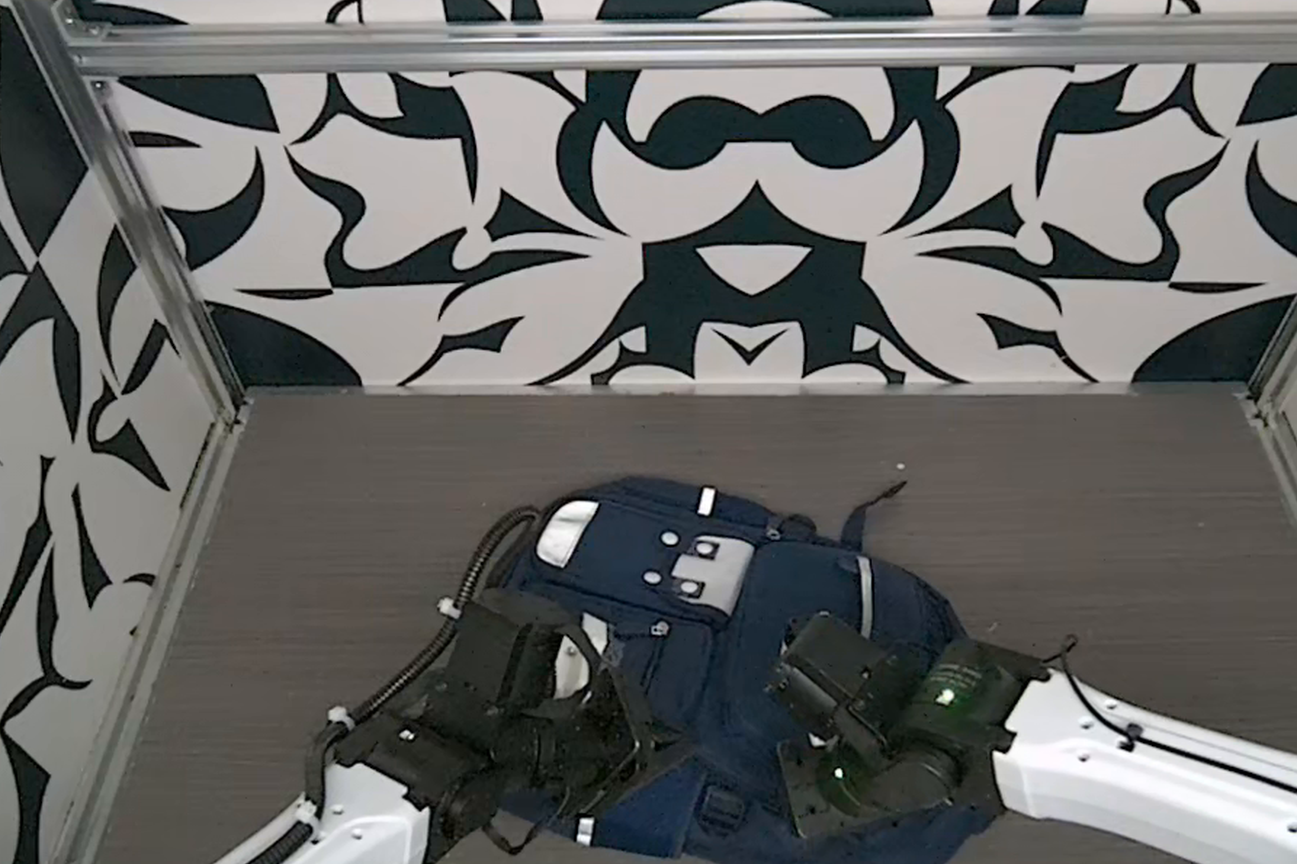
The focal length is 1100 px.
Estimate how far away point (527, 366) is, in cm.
127.0
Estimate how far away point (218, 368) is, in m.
1.236
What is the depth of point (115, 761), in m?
1.011
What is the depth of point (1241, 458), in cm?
122.9
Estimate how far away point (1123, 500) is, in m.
1.143
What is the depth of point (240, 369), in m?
1.277
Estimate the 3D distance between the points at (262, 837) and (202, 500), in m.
0.784
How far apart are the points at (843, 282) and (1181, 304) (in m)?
0.374
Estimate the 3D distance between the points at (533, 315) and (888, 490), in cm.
43.1
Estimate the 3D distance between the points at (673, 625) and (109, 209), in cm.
68.5
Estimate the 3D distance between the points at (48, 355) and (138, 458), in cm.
17.5
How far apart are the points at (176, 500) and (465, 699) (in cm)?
71.4
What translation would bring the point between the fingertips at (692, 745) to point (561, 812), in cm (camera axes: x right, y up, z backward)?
-9.1, -3.5, 5.4
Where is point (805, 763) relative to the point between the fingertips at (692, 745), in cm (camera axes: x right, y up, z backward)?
7.7, 0.7, 8.5
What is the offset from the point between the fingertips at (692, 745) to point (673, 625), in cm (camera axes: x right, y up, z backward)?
-1.7, 8.0, -9.4
